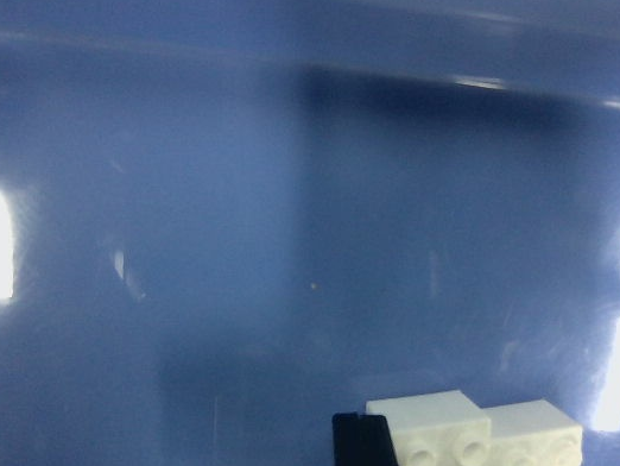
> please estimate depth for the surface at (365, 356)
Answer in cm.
16.5 cm
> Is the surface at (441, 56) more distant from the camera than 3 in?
yes
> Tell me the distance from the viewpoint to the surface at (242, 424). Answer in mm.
159 mm
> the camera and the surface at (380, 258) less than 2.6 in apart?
no
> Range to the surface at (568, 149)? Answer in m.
0.172 m
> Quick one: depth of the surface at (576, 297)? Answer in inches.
7.1 in
